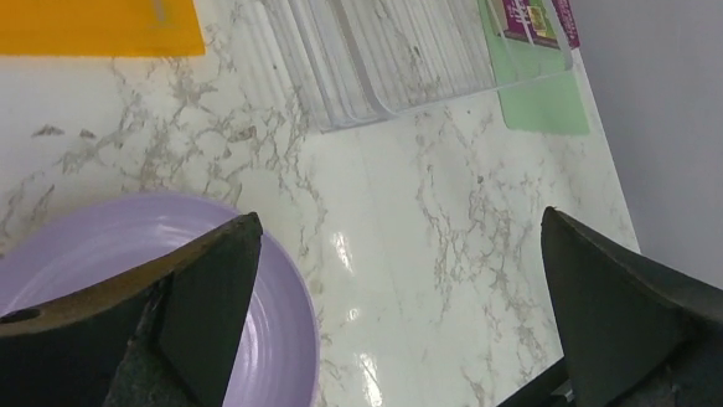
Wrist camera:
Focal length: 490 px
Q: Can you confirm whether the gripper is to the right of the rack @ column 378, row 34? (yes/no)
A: yes
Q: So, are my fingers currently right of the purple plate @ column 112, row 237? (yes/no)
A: yes
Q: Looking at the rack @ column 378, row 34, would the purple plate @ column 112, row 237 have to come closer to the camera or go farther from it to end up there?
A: farther
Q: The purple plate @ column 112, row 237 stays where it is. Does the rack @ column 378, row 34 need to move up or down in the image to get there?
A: down
